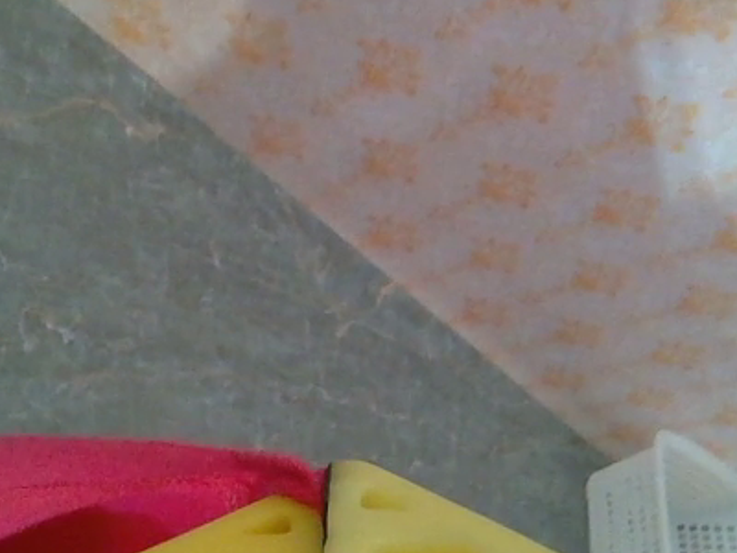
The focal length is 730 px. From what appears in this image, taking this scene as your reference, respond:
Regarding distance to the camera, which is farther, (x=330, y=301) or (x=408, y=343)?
(x=408, y=343)

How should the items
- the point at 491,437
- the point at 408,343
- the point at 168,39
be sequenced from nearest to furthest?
the point at 168,39 < the point at 408,343 < the point at 491,437

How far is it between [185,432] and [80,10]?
317mm

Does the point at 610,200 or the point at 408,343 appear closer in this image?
the point at 610,200

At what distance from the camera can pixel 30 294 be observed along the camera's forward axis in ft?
1.448

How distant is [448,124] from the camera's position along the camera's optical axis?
0.541 meters

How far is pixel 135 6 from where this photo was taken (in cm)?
50.1

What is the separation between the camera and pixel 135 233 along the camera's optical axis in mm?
508

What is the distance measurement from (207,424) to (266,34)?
0.919ft

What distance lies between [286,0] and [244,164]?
16.4cm

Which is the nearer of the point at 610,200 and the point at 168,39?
the point at 168,39

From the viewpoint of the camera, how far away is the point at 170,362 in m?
0.503

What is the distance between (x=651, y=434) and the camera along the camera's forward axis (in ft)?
2.879

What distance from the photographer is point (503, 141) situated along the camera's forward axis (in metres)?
0.544

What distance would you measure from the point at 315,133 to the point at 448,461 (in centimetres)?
33.2

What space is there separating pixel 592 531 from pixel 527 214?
40.9cm

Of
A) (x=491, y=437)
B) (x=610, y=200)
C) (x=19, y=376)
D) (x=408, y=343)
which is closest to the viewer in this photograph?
(x=19, y=376)

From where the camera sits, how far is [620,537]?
786 millimetres

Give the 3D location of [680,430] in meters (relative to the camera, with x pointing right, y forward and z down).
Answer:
(0.352, 0.855, 0.173)

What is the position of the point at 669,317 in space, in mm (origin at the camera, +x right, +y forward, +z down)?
(275, 686, 37)

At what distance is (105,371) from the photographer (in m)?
0.466

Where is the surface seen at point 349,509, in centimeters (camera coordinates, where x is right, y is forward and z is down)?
(-0.2, 8.0, 2.5)

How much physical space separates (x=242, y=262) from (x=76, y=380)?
16.8 centimetres
